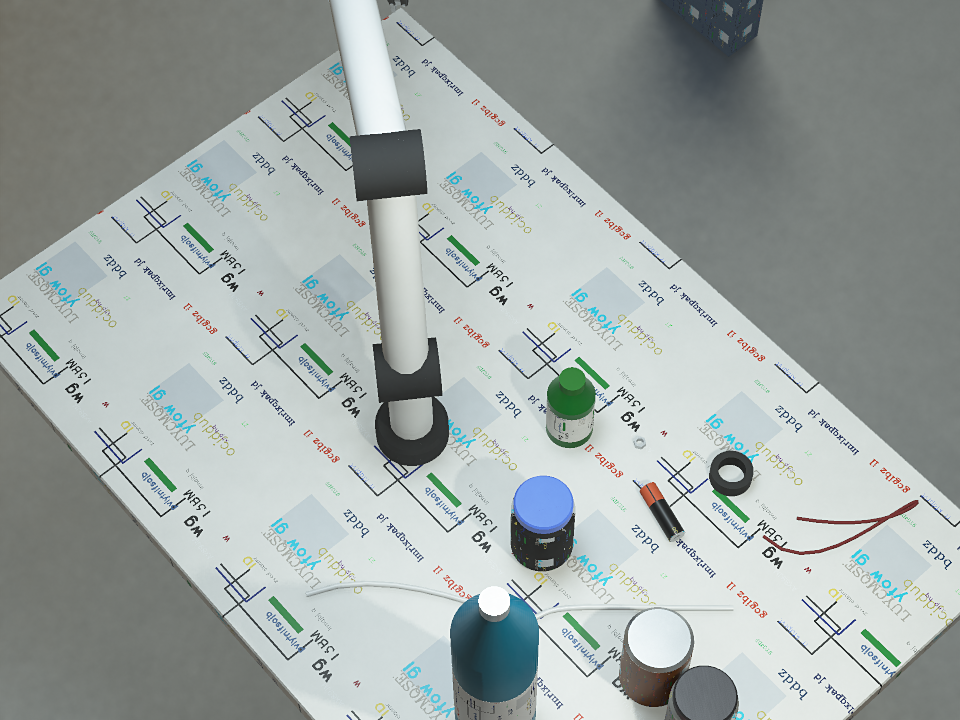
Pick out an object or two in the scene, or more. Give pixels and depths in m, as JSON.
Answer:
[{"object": "bottle", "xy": [570, 408], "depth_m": 2.265}]

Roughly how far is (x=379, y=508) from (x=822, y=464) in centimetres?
51.6

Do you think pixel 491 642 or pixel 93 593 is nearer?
pixel 491 642

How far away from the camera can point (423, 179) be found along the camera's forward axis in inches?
77.33

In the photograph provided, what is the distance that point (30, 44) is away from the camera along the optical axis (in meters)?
3.71

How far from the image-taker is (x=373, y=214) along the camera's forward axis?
6.611 feet

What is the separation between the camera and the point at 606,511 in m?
2.30

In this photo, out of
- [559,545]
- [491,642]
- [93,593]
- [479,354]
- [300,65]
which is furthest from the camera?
[300,65]

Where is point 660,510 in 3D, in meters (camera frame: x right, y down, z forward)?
(0.205, 0.171, 2.275)

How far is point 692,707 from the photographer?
206.5 cm

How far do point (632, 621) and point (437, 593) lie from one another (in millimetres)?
246

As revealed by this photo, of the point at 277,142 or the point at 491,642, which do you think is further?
the point at 277,142

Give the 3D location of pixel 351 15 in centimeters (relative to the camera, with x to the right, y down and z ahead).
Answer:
(-13.5, -36.2, 210.4)

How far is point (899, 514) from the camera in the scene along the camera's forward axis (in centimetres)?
228.8

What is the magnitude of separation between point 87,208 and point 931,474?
1.52m

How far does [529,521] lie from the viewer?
2168 millimetres

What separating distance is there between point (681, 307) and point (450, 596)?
18.56 inches

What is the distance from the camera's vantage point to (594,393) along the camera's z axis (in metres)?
2.28
